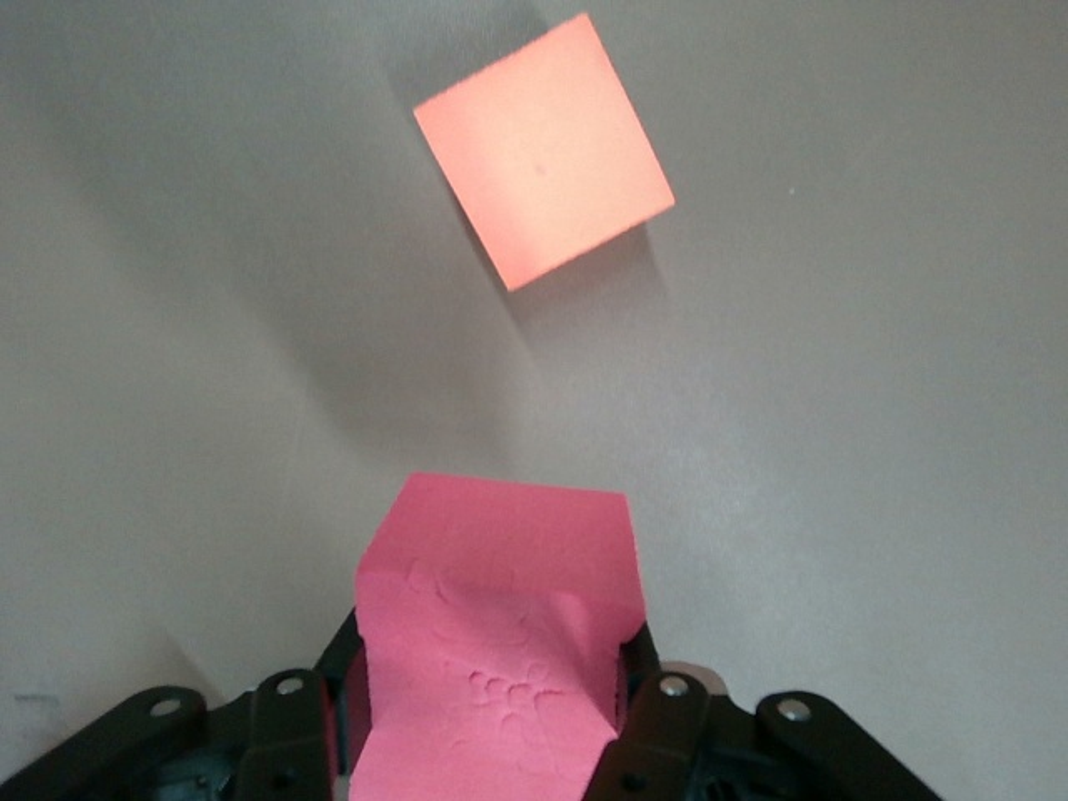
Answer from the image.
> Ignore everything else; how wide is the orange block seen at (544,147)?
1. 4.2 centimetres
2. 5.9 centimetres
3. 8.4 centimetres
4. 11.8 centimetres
2.
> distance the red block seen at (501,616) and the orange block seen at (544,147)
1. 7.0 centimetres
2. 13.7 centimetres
2.
